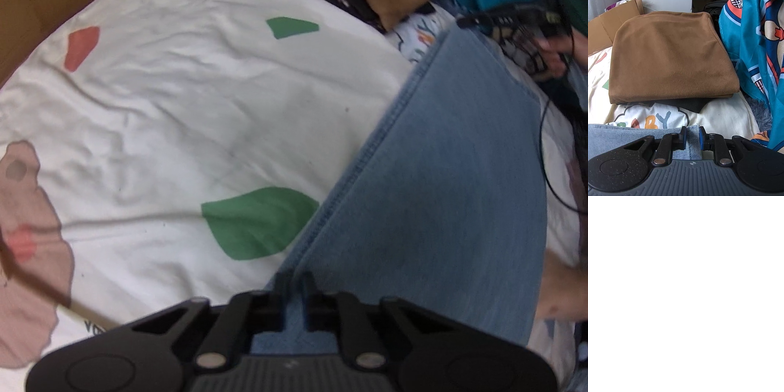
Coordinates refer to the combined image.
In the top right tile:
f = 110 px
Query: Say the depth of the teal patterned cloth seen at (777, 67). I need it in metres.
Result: 0.136m
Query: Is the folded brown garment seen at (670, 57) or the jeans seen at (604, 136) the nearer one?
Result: The jeans
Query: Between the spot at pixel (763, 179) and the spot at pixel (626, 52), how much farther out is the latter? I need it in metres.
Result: 0.174m
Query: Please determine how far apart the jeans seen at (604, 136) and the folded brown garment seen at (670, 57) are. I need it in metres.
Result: 0.187m
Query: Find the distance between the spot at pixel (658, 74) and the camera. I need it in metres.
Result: 0.195m
